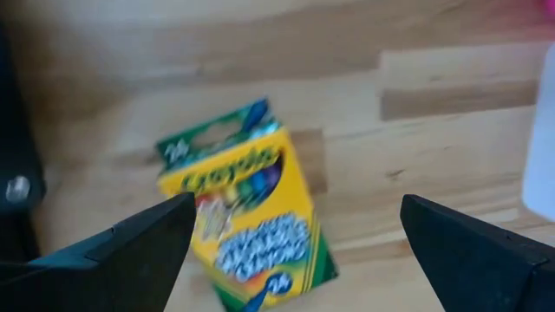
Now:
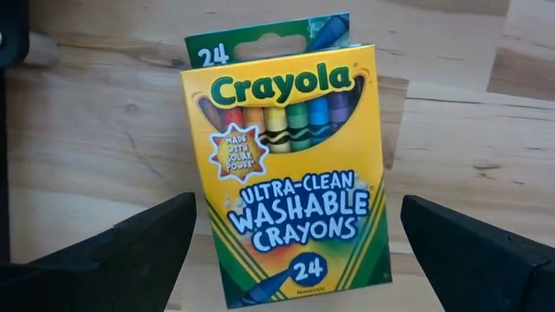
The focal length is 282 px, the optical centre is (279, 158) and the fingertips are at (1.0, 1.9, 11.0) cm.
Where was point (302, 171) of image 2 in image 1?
[258, 221]
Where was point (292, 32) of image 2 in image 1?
[229, 119]
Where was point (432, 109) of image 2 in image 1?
[346, 143]
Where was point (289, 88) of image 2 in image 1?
[234, 171]
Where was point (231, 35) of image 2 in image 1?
[186, 133]
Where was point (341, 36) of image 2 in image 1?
[263, 115]
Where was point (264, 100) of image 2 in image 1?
[219, 183]
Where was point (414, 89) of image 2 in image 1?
[327, 134]
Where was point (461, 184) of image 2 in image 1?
[380, 189]
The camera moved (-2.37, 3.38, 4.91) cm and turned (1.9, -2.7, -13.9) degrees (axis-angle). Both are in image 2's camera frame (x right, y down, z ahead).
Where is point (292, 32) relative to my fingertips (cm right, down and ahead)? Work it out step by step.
In image 1: (229, 119)
Lens distortion: small
With the camera's turn undone = (229, 119) rotated by (-1.9, 2.7, 13.9) degrees = (252, 119)
Parallax in y = 119 − 32 = 87 px
Pixels from centre = 119 − 158 = -39 px
Depth = (focal length × move down − pixels from centre × move ahead) ÷ parallax = (282 × 3.38 − (-39) × 4.91) ÷ 87 = (953.16 − (-191.49)) ÷ 87 = 1144.65 ÷ 87 = 13.2 cm
Right of the camera = (x − centre x) × depth ÷ focal length = (292 − 279) × 13.2 ÷ 282 = 0.6 cm
Down from the camera = (y − centre y) × depth ÷ focal length = (32 − 158) × 13.2 ÷ 282 = -5.9 cm
From the fingertips = (right, down, depth) − fingertips = (0.6, -5.9, 13.2) − (1.0, 1.9, 11.0) = (-0.4, -7.8, 2.2) cm
Between the fingers? no
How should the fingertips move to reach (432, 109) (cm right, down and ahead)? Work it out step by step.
In image 1: (346, 143)
Lens distortion: small
With the camera's turn undone = (346, 143) rotated by (-1.9, 2.7, 13.9) degrees = (361, 170)
Parallax in x = 361 − 432 = -71 px
Pixels from centre = 361 − 279 = 82 px
Depth = (focal length × move right − pixels from centre × move ahead) ÷ parallax = (282 × (-2.37) − 82 × 4.91) ÷ (-71) = (-668.34 − 402.62) ÷ (-71) = -1070.96 ÷ (-71) = 15.1 cm
Right of the camera = (x − centre x) × depth ÷ focal length = (432 − 279) × 15.1 ÷ 282 = 8.2 cm
Down from the camera = (y − centre y) × depth ÷ focal length = (109 − 158) × 15.1 ÷ 282 = -2.6 cm
From the fingertips = (right, down, depth) − fingertips = (8.2, -2.6, 15.1) − (1.0, 1.9, 11.0) = (7.2, -4.5, 4.1) cm
Between the fingers? no
